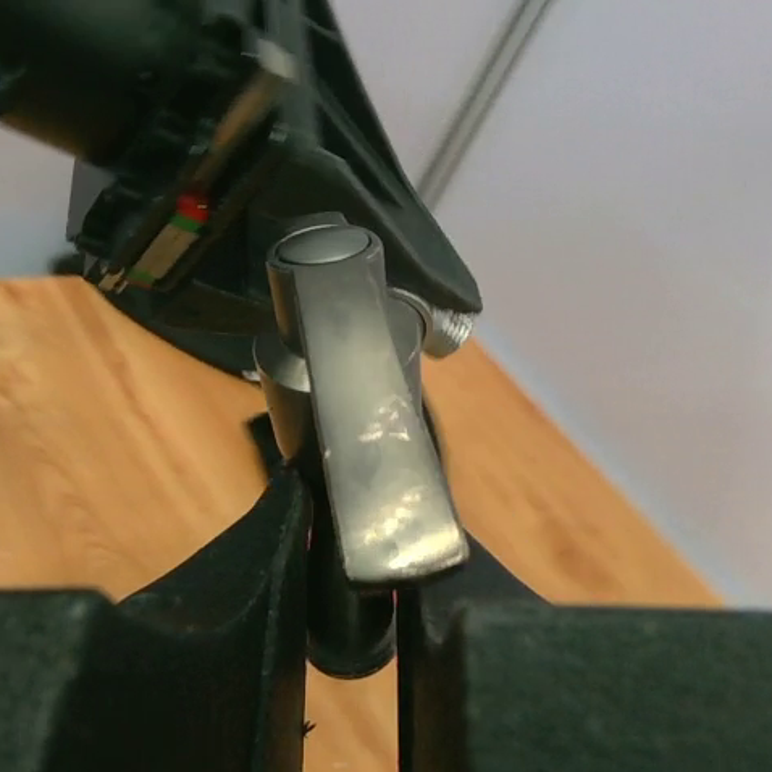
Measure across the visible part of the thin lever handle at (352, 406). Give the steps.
Physical size ≈ 1.4 cm
Edges: (314, 417), (412, 391)
Apparent size = √((412 − 314)² + (417 − 391)²) = 101 px
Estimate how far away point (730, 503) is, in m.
0.701
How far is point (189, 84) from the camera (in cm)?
14.2
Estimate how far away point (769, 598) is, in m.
0.687
